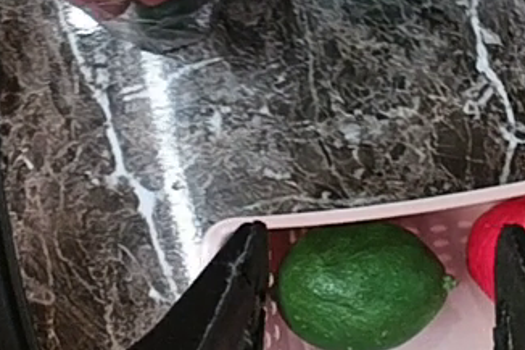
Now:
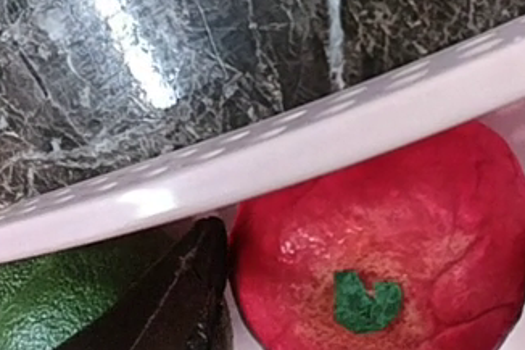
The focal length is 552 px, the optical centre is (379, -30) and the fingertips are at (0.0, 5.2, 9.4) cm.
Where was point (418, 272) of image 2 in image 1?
out of view
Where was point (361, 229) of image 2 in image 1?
out of view
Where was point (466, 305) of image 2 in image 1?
out of view
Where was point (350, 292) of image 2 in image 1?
out of view
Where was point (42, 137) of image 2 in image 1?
[316, 189]
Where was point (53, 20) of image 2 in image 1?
[351, 128]
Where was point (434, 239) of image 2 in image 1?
out of view
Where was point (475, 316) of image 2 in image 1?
out of view
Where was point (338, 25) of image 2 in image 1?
[508, 166]
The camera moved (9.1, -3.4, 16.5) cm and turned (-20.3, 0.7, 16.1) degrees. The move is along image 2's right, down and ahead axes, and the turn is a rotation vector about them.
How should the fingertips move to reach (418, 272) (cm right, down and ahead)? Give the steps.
Same point in image 1: out of view, so can't triangulate
Estimated depth ≈ 7.7 cm
Right of the camera ≈ 0.6 cm
Down from the camera ≈ 4.7 cm
From the fingertips = (right, down, depth) - fingertips = (0.6, 4.7, 7.7) - (0.0, 5.2, 9.4) = (0.6, -0.5, -1.7) cm
Is that point where the fingertips would close? maybe
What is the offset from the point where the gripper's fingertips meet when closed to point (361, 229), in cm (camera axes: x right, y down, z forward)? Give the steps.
Same point in image 1: out of view, so can't triangulate
Estimated depth ≈ 7.9 cm
Right of the camera ≈ -0.3 cm
Down from the camera ≈ 4.0 cm
From the fingertips = (right, down, depth) - fingertips = (-0.3, 4.0, 7.9) - (0.0, 5.2, 9.4) = (-0.3, -1.2, -1.5) cm
Is that point where the fingertips would close? maybe
